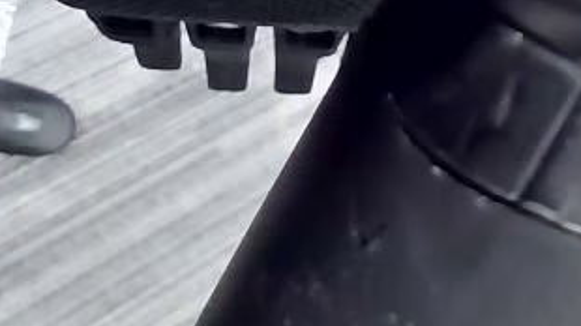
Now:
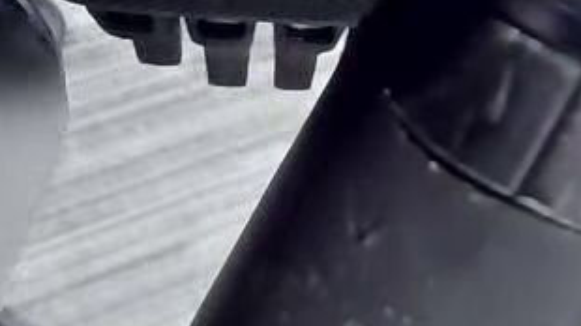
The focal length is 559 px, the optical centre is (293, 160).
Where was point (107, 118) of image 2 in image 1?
[128, 198]
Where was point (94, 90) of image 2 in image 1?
[111, 174]
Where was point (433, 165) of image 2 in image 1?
moved
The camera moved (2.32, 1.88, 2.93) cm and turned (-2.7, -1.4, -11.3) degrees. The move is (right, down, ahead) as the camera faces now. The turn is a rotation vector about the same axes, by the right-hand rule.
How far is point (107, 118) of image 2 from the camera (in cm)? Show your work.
Match in image 1: (128, 198)
Lens distortion: small
With the camera's turn undone = (128, 198) rotated by (2.7, 1.4, 11.3) degrees = (141, 140)
Parallax in x = 141 - 107 = 34 px
Pixels from centre = 141 - 293 = -152 px
Depth = (focal length * move right - pixels from centre * move ahead) / parallax = (559 * 2.32 - (-152) * 2.93) / 34 = (1296.88 - (-445.36)) / 34 = 1742.24 / 34 = 51.2 cm
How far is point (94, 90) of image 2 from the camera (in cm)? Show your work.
Match in image 1: (111, 174)
Lens distortion: small
With the camera's turn undone = (111, 174) rotated by (2.7, 1.4, 11.3) degrees = (129, 113)
Parallax in x = 129 - 94 = 35 px
Pixels from centre = 129 - 293 = -164 px
Depth = (focal length * move right - pixels from centre * move ahead) / parallax = (559 * 2.32 - (-164) * 2.93) / 35 = (1296.88 - (-480.52)) / 35 = 1777.4 / 35 = 50.8 cm
